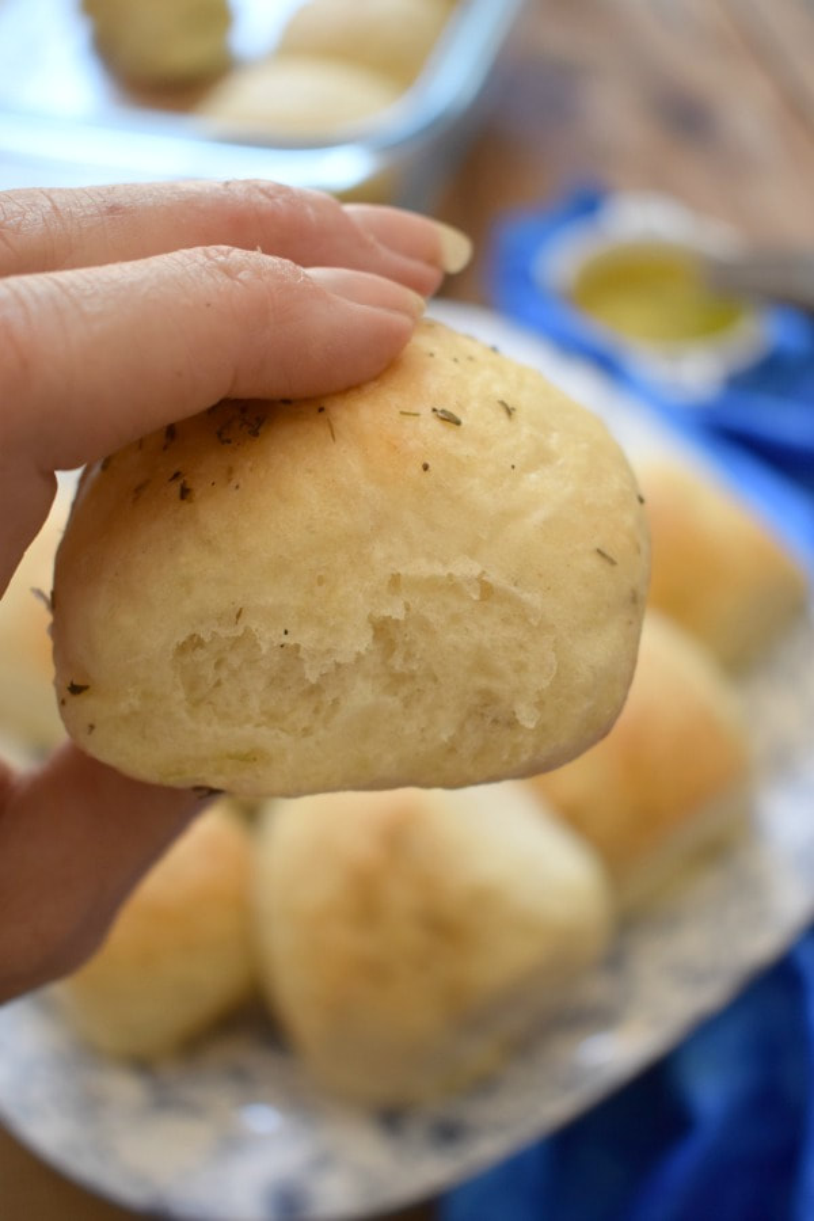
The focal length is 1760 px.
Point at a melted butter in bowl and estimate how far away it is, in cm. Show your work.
Pixel: (654, 295)
Edge pixels: (574, 274), (745, 319)
Span in the image = √((745 − 574)² + (319 − 274)²) = 177 px
Actual span ≈ 5.5 cm
Depth = focal length × actual span / span in the image = 1760 × 5.5 / 177 = 54.7 cm
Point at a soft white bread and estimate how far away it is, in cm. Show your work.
Pixel: (354, 586)
Edge pixels: (57, 643), (643, 529)
Span in the image = √((643 − 57)² + (643 − 529)²) = 597 px
Actual span ≈ 6.8 cm
Depth = focal length × actual span / span in the image = 1760 × 6.8 / 597 = 20.0 cm
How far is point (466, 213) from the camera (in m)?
0.580
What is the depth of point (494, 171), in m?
0.606
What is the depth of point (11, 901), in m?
0.227
